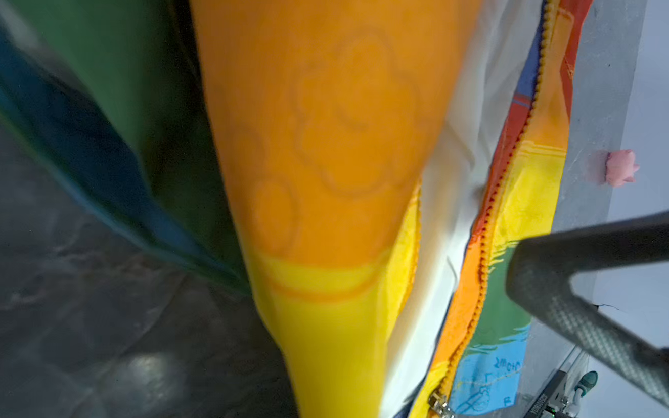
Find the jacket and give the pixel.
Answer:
(333, 148)

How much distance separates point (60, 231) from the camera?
67mm

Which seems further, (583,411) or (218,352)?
(583,411)

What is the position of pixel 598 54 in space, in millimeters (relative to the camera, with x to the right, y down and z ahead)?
(250, -135, 342)

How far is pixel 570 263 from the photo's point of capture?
82 mm

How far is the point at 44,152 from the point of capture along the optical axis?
6.3 cm

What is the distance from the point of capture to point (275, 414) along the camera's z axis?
0.110 metres

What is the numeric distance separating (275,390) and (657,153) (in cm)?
63.8

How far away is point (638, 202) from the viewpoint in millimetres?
521

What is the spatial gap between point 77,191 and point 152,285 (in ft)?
0.083

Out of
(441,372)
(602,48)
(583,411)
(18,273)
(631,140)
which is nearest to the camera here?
(18,273)

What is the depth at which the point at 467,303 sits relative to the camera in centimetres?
15.9

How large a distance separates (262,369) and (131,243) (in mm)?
55

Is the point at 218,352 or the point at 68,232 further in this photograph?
the point at 218,352

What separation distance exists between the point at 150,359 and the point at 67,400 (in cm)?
1.7

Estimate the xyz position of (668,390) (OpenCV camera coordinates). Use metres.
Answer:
(0.083, 0.043, 0.084)

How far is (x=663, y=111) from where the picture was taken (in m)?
0.501

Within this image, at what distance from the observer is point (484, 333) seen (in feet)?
0.606
